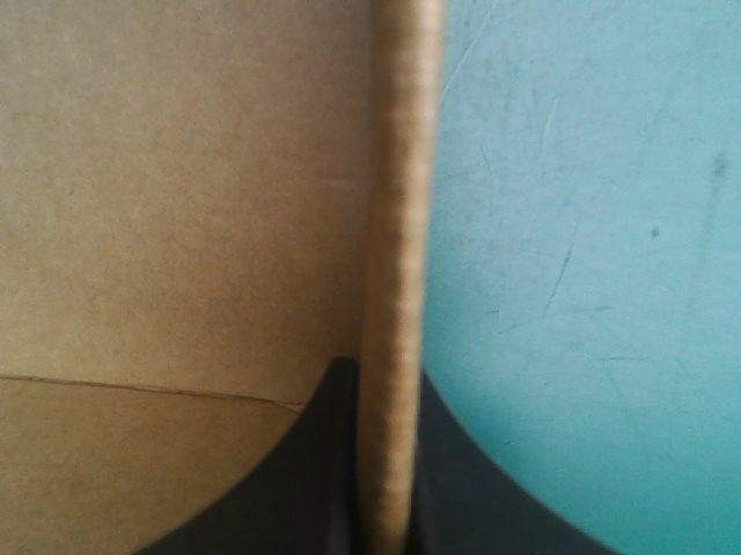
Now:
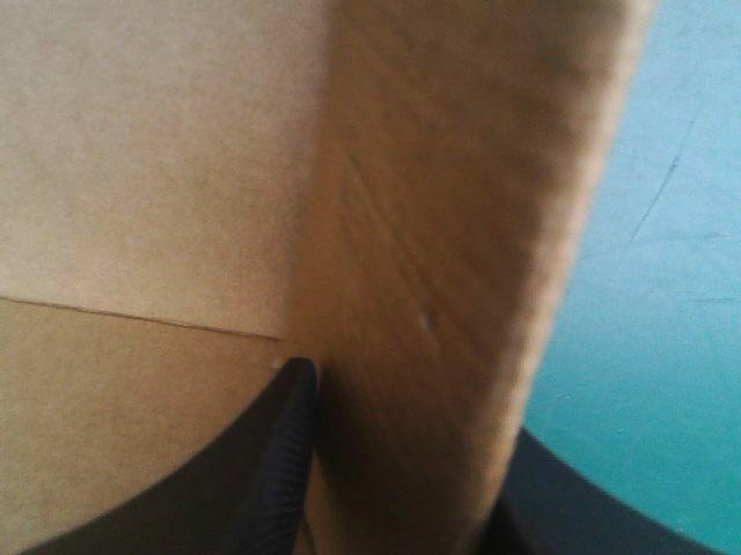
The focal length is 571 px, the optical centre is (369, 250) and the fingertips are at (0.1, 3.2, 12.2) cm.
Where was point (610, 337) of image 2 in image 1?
[539, 390]
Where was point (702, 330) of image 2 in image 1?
[608, 382]
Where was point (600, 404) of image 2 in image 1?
[539, 447]
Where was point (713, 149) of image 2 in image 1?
[594, 246]
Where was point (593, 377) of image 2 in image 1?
[530, 424]
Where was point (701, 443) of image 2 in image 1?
[622, 479]
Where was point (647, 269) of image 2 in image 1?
[560, 335]
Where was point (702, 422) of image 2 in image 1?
[620, 460]
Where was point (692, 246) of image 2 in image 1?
[591, 317]
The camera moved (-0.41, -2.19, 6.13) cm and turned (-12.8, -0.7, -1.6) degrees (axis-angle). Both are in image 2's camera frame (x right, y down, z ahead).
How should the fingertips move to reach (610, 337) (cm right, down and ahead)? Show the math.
In image 1: (539, 390)
Lens distortion: small
Corrected for the turn = (539, 390) rotated by (12.8, 0.7, 1.6) degrees = (539, 265)
Shift in y = 265 − 337 = -72 px
Pixels from centre = 265 − 250 = 15 px
Depth = (focal length × move down − pixels from centre × move ahead) ÷ shift = (571 × (-2.19) − 15 × 6.13) ÷ (-72) = (-1250.49 − 91.95) ÷ (-72) = -1342.44 ÷ (-72) = 18.6 cm
Right of the camera = (x − centre x) × depth ÷ focal length = (610 − 369) × 18.6 ÷ 571 = 7.9 cm
Down from the camera = (y − centre y) × depth ÷ focal length = (337 − 250) × 18.6 ÷ 571 = 2.8 cm
From the fingertips = (right, down, depth) − fingertips = (7.9, 2.8, 18.6) − (0.1, 3.2, 12.2) = (7.8, -0.4, 6.4) cm
Between the fingers? no
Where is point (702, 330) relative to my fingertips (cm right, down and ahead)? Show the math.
In image 1: (608, 382)
Lens distortion: small
Corrected for the turn = (608, 382) rotated by (12.8, 0.7, 1.6) degrees = (608, 259)
Shift in x = 608 − 702 = -94 px
Pixels from centre = 608 − 369 = 239 px
Depth = (focal length × move right − pixels from centre × move ahead) ÷ shift = (571 × (-0.41) − 239 × 6.13) ÷ (-94) = (-234.11 − 1465.07) ÷ (-94) = -1699.18 ÷ (-94) = 18.1 cm
Right of the camera ≈ 10.4 cm
Down from the camera ≈ 2.5 cm
From the fingertips = (right, down, depth) − fingertips = (10.4, 2.5, 18.1) − (0.1, 3.2, 12.2) = (10.3, -0.7, 5.9) cm
Between the fingers? no
